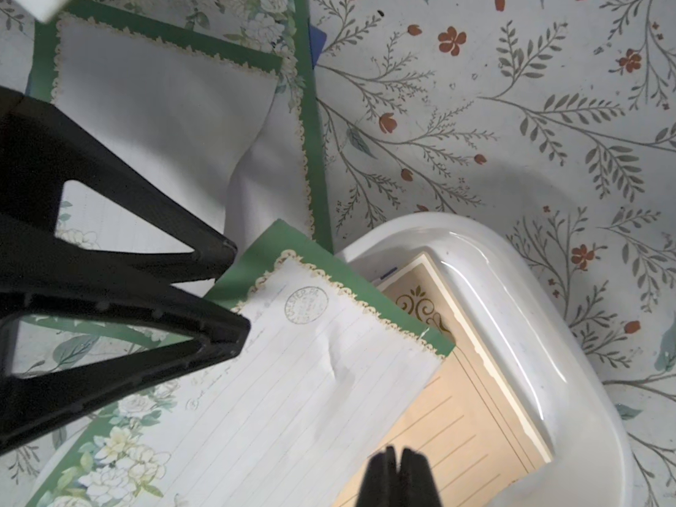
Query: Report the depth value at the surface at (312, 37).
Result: 25.4 cm
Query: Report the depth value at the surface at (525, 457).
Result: 22.2 cm
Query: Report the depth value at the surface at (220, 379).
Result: 17.6 cm
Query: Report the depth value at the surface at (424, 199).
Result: 24.1 cm
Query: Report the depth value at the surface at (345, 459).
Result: 19.9 cm
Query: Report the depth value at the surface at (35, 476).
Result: 27.3 cm
